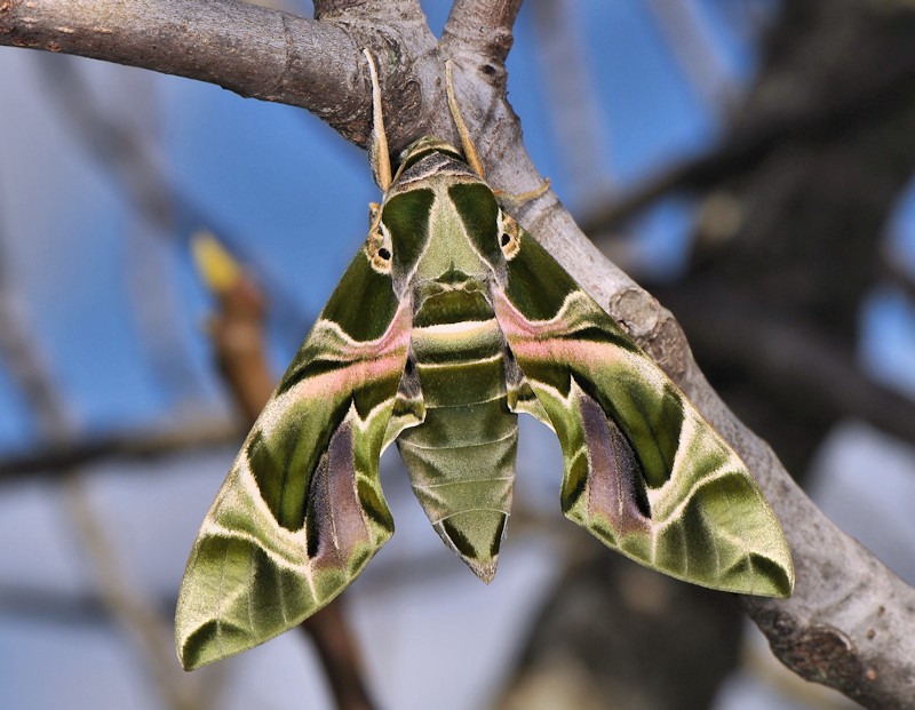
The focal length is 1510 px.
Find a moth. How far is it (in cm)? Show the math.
Position in the image: (454, 421)
Edge pixels: (239, 453), (678, 393)
Size in pixels = √((678 − 239)² + (453 − 393)²) = 443 px
Actual size ≈ 4.2 cm
Depth = focal length × actual size / size in pixels = 1510 × 4.2 / 443 = 14.3 cm
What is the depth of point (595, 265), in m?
0.13
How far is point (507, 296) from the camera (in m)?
0.15
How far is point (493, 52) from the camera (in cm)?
13.2
